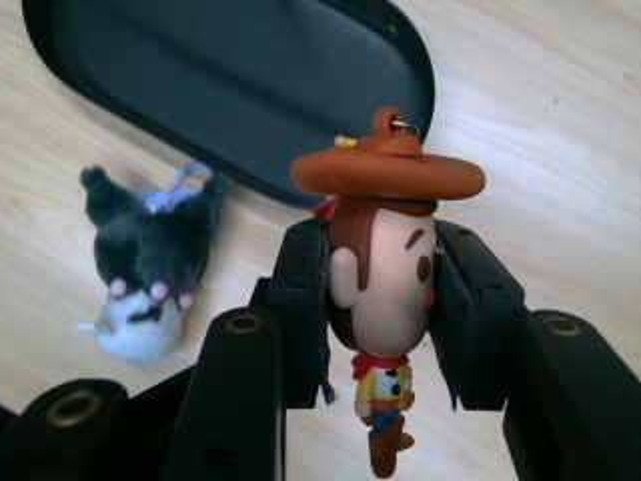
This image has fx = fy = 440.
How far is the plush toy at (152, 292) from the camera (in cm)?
29.6
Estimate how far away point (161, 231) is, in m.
0.275
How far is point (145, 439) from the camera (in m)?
0.062
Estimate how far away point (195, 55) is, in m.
0.315
